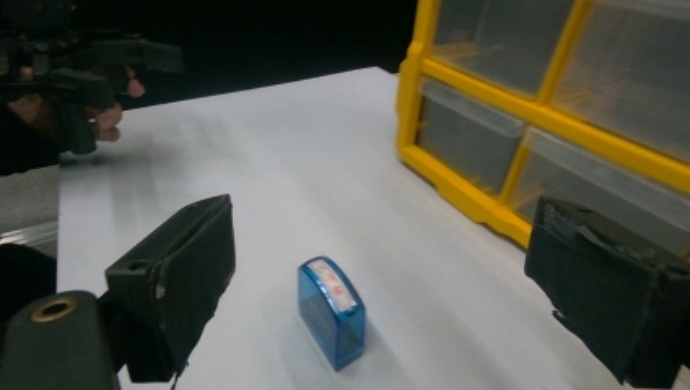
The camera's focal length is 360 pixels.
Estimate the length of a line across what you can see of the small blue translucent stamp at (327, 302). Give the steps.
True size ≈ 6.8 cm
Opposite edges: (303, 263), (360, 355)
Size in the image = sqrt((360 - 303)^2 + (355 - 263)^2) = 108 px
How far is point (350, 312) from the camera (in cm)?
19.2
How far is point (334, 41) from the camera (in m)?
0.612
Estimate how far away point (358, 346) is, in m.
0.217
